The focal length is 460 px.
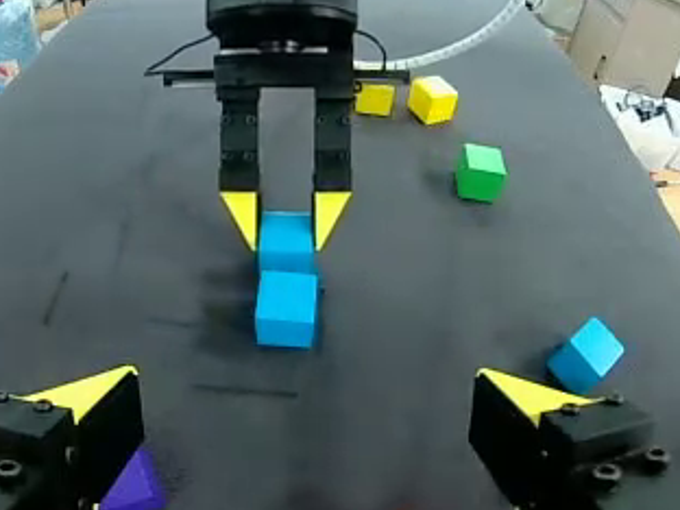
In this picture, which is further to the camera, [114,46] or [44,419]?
[114,46]

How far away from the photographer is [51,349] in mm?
223

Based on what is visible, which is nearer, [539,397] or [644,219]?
[539,397]

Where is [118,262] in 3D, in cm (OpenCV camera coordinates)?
(-14.0, 0.7, 26.8)

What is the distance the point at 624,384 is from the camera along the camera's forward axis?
0.824 ft

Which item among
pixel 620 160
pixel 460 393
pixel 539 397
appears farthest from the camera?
pixel 620 160

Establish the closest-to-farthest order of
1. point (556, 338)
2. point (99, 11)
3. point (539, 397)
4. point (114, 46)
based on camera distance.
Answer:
point (539, 397)
point (556, 338)
point (114, 46)
point (99, 11)

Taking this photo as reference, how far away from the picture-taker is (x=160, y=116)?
0.362 meters

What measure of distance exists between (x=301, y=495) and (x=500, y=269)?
19.3 cm

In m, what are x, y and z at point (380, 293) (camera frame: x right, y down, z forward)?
(0.025, 0.023, 0.280)

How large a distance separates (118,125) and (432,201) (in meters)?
0.268

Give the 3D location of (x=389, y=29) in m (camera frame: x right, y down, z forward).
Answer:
(0.064, -0.275, 0.513)

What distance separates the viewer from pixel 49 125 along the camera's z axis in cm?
34.2

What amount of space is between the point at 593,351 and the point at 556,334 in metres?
0.042

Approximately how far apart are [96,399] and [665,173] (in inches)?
90.03

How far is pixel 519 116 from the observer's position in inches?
16.64

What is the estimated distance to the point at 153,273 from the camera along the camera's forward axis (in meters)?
0.267

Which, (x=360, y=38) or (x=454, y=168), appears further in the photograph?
(x=360, y=38)

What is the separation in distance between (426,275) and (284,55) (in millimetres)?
160

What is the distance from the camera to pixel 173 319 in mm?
250

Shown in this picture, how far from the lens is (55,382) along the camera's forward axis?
212 millimetres

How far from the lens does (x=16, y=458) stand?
0.059 m

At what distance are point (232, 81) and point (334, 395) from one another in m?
0.173
